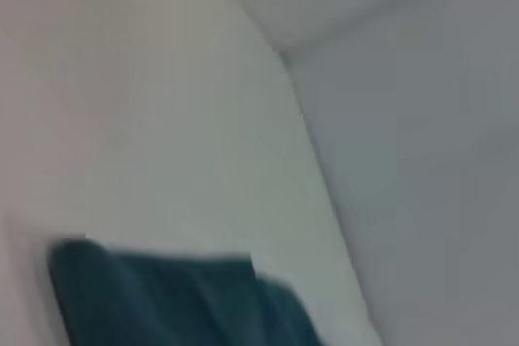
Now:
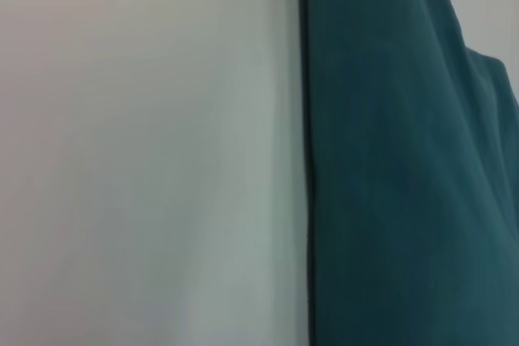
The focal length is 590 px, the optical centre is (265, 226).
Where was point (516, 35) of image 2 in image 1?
[312, 182]
